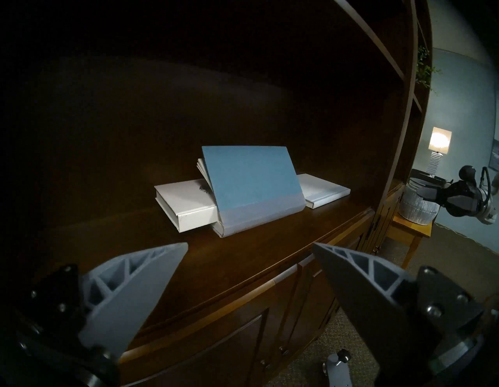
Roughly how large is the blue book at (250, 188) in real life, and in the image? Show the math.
Physical span ≈ 17.3 cm
Opposite edges: (237, 146), (262, 223)
Apparent span = sqrt((262 - 237)^2 + (223 - 146)^2) = 81 px
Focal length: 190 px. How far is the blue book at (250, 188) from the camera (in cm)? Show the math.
Depth = focal length * physical span / apparent span = 190 * 17.3 / 81 = 40.6 cm
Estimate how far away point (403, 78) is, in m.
0.419
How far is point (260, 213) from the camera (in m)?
0.389
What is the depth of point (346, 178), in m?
0.648
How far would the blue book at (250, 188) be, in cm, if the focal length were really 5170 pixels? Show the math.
Depth = focal length * physical span / apparent span = 5170 * 17.3 / 81 = 1104.2 cm
